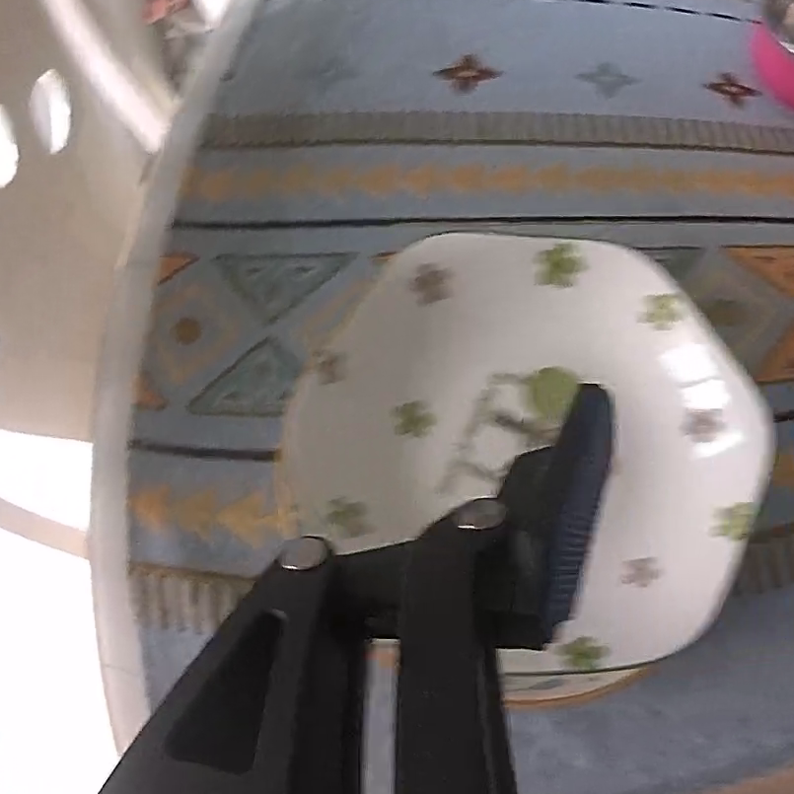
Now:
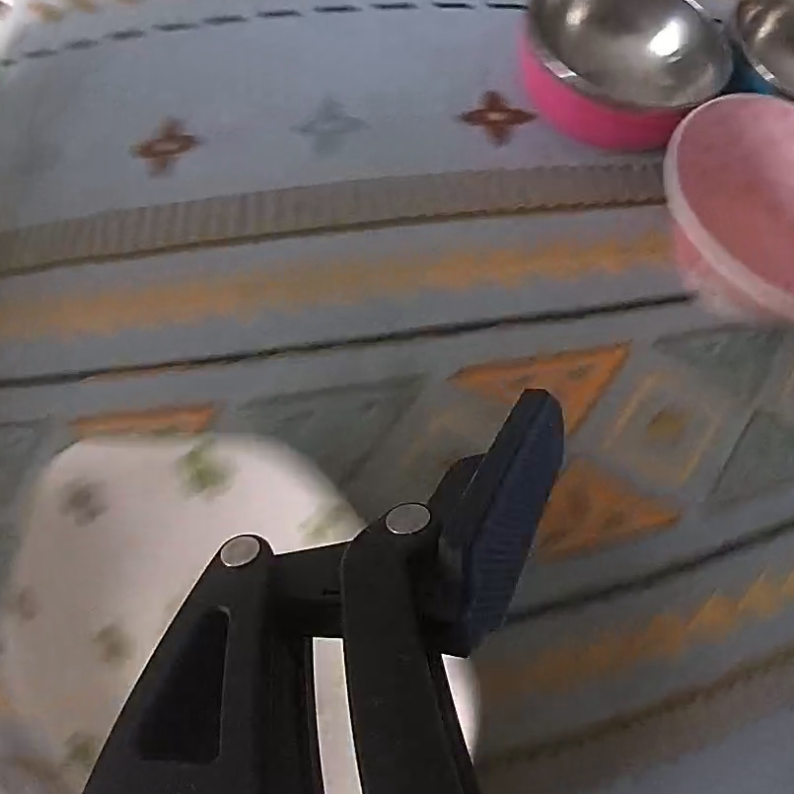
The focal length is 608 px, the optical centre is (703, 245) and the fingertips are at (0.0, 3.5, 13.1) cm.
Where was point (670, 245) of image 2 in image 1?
out of view
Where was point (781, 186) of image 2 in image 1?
out of view
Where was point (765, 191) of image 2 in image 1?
out of view
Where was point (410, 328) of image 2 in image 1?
[687, 215]
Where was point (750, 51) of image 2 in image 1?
out of view
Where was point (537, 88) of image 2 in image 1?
[765, 67]
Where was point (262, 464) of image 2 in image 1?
[617, 260]
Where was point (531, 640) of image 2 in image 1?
[781, 437]
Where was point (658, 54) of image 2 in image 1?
out of view
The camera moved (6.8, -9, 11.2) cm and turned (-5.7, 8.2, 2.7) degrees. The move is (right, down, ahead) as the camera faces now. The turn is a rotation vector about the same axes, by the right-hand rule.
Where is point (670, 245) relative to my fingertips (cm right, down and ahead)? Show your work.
Match in image 1: out of view, so can't triangulate
Estimated depth ≈ 33.3 cm
Right of the camera = (x - centre x) * depth / focal length = (670 - 703) * 33.3 / 608 = -1.8 cm
Down from the camera = (y - centre y) * depth / focal length = (245 - 245) * 33.3 / 608 = 0.0 cm
Offset = (right, down, depth) - fingertips = (-1.8, 0.0, 33.3) - (0.0, 3.5, 13.1) = (-1.8, -3.5, 20.2) cm
If I closed now, would that point be between the fingertips? no
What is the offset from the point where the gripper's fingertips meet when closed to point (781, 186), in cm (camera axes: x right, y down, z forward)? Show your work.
Match in image 1: out of view, so can't triangulate
Estimated depth ≈ 36.0 cm
Right of the camera = (x - centre x) * depth / focal length = (781 - 703) * 36.0 / 608 = 4.6 cm
Down from the camera = (y - centre y) * depth / focal length = (186 - 245) * 36.0 / 608 = -3.5 cm
Offset = (right, down, depth) - fingertips = (4.6, -3.5, 36.0) - (0.0, 3.5, 13.1) = (4.6, -7.0, 22.9) cm
If I closed now, would that point be between the fingertips? no
